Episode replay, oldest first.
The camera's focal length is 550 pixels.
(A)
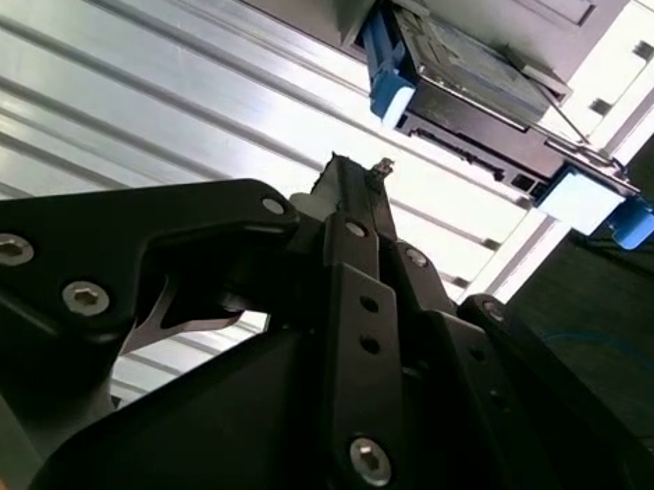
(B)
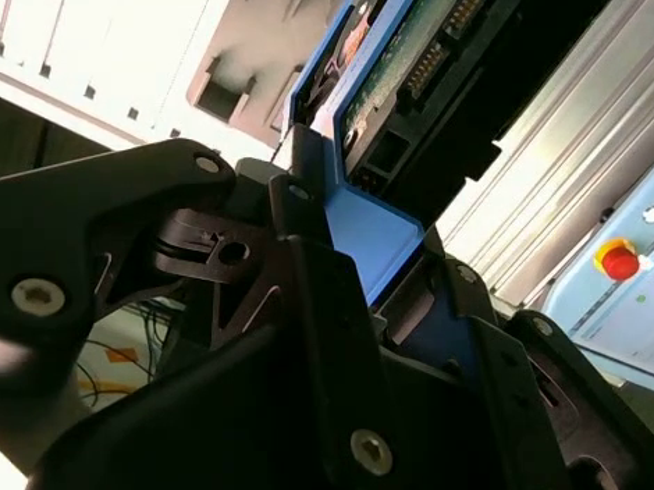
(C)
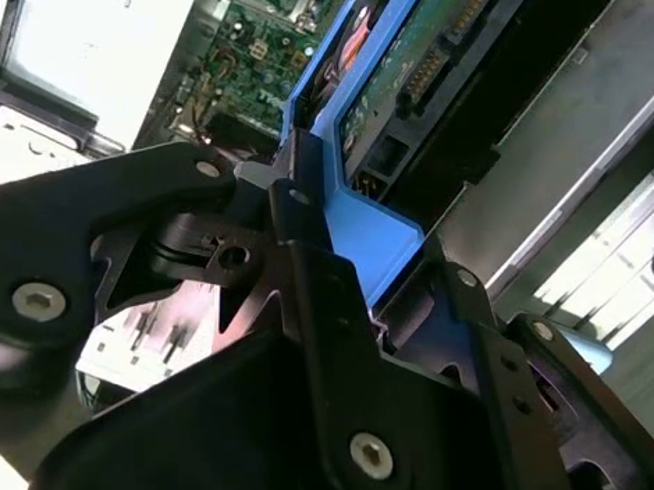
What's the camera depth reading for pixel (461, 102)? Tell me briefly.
12.7 cm, roughly.
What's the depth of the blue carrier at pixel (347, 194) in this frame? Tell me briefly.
It's roughly 12.5 cm from the lens.
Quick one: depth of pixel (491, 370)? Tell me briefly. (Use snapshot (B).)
Close to 9.4 cm.
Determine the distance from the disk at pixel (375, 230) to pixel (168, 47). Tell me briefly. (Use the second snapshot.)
About 38.0 cm, straight-line.
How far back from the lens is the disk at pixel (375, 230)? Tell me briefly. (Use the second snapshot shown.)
Close to 13.1 cm.
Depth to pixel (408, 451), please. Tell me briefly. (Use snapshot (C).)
6.9 cm or so.
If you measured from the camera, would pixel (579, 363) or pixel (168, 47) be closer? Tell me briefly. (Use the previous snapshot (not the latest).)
Pretty sure it's pixel (579, 363).
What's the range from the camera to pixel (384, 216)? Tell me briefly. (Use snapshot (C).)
The camera is 12.6 cm from pixel (384, 216).
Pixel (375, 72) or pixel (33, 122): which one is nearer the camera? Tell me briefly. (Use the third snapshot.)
It's pixel (375, 72).
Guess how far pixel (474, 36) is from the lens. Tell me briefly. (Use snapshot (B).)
I'd estimate 11.4 cm.
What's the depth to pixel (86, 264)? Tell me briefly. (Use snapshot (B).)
7.4 cm from the camera.
